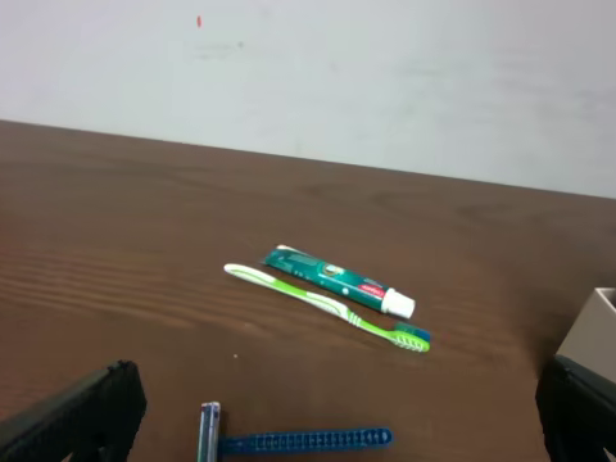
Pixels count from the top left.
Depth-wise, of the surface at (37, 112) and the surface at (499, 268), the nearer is the surface at (499, 268).
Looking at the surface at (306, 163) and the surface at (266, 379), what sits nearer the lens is the surface at (266, 379).
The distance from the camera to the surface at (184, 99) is 0.59 m.
